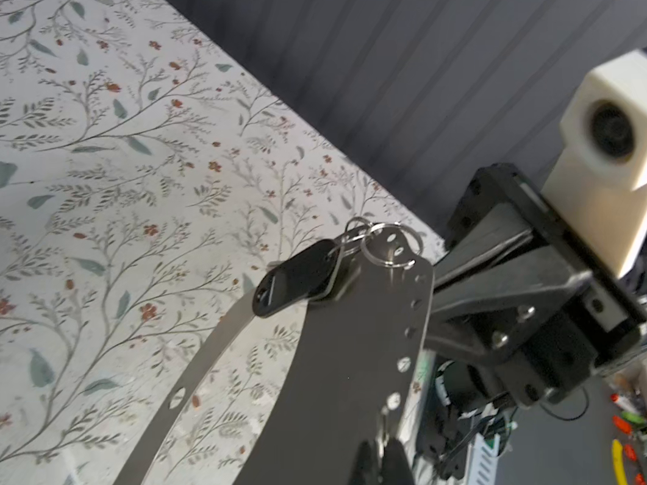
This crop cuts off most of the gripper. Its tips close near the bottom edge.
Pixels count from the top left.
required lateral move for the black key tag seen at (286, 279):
left
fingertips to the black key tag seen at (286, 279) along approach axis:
82 mm
